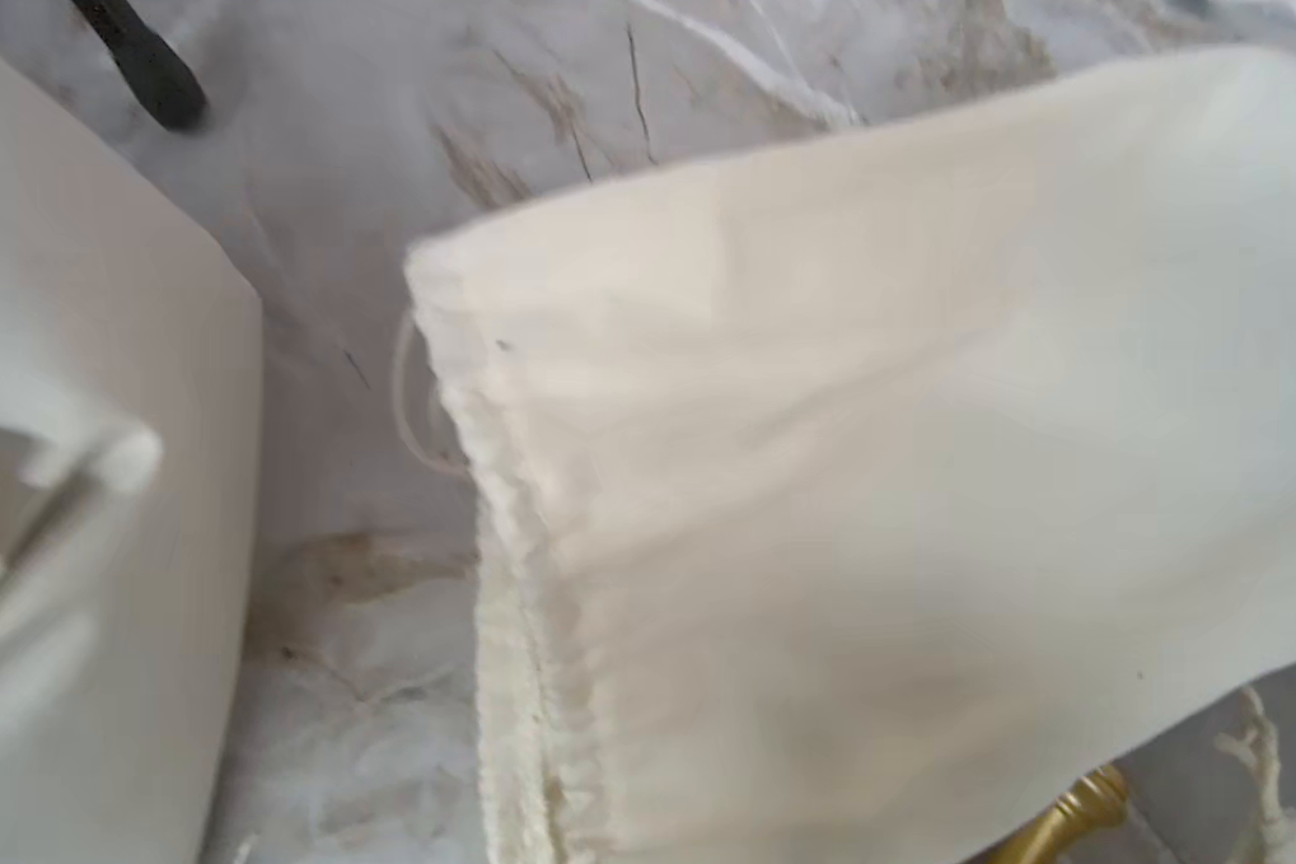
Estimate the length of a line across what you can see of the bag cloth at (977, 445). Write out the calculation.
True size ≈ 12.6 cm
Edge pixels: (857, 132), (1099, 761)
Size in the image = √((1099 - 857)² + (761 - 132)²) = 674 px
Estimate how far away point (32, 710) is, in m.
0.134
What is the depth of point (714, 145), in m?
0.299
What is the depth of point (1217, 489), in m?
0.184
